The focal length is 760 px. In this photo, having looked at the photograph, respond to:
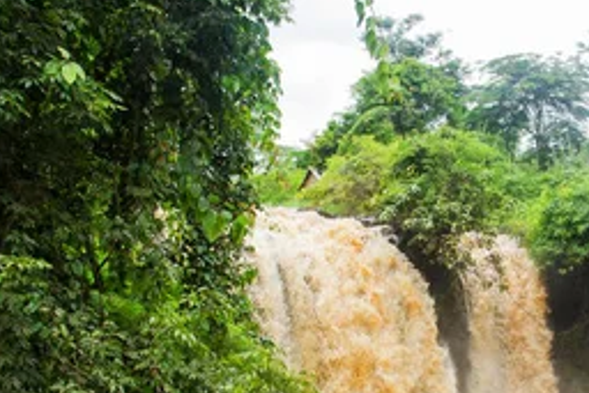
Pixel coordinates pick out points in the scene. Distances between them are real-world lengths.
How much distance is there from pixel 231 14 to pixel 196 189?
0.82m

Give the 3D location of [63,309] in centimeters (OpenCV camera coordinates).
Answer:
(-86, 44, 309)

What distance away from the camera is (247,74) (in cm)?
394

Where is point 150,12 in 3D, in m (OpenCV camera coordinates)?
(-0.59, -0.77, 3.58)

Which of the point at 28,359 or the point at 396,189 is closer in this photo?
the point at 28,359

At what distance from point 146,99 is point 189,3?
49 centimetres

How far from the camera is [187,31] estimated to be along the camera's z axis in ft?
12.1

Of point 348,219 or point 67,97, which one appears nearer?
point 67,97

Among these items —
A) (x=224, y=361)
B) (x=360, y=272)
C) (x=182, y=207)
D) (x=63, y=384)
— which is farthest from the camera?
(x=360, y=272)

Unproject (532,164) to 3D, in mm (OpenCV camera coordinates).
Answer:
(6485, -935, 20162)

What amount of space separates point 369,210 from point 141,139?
38.3 ft

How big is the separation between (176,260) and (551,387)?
10307 millimetres

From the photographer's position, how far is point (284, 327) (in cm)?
1080

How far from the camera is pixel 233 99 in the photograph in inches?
162

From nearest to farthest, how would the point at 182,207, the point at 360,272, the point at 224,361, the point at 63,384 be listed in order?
the point at 63,384
the point at 224,361
the point at 182,207
the point at 360,272

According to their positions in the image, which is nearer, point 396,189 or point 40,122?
point 40,122

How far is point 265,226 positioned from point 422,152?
3840mm

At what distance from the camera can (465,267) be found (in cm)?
1268

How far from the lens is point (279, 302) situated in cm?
1092

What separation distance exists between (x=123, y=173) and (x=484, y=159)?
14360mm

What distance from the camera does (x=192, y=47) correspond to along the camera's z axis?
3851 millimetres

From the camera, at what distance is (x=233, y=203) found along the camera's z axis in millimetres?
4333

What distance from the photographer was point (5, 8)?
3.17 metres
